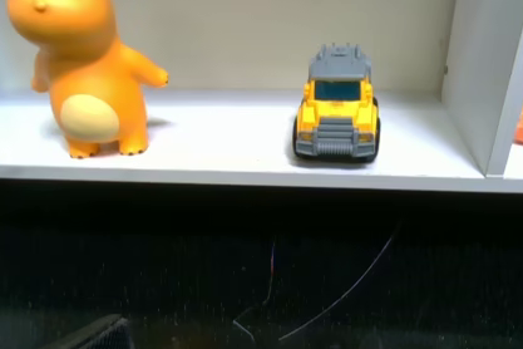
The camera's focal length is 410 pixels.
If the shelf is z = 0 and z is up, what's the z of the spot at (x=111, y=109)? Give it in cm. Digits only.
4

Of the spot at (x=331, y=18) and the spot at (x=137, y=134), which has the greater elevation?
spot at (x=331, y=18)

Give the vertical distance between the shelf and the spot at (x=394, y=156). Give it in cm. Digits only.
0

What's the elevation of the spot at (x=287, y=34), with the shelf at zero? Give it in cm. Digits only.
6

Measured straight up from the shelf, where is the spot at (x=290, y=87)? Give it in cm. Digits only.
0

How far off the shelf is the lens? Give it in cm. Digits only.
14

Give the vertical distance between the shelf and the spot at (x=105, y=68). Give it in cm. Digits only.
7

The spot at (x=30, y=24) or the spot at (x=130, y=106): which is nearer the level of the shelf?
spot at (x=130, y=106)

